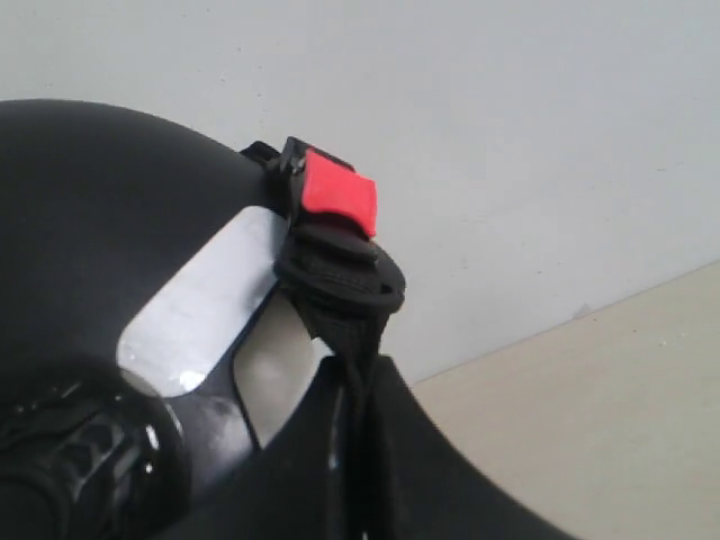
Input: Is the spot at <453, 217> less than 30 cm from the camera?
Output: Nope.
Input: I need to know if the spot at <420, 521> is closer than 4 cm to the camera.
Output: Nope.
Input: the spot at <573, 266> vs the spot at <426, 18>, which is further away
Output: Of the spot at <573, 266> and the spot at <426, 18>, the one with the larger depth is the spot at <573, 266>.
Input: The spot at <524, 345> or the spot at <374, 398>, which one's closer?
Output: Between the spot at <524, 345> and the spot at <374, 398>, the nearer to the camera turns out to be the spot at <374, 398>.
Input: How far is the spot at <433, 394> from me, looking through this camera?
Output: The spot at <433, 394> lies at roughly 67.5 cm from the camera.
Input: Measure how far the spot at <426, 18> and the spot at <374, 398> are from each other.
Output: The straight-line distance between the spot at <426, 18> and the spot at <374, 398> is 44.2 cm.
